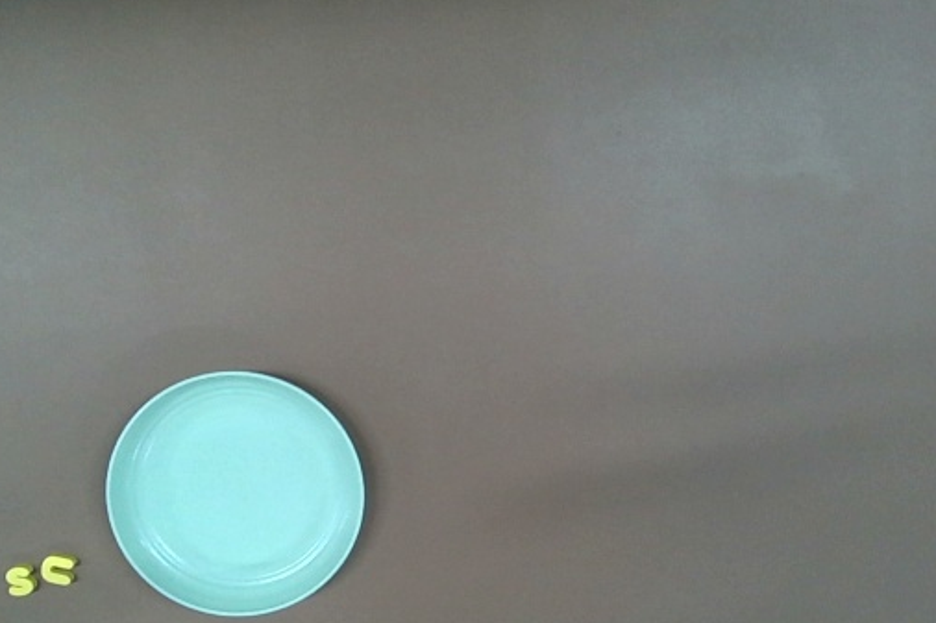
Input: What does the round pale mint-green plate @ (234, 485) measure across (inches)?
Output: 8
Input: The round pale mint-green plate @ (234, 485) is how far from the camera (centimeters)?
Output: 58
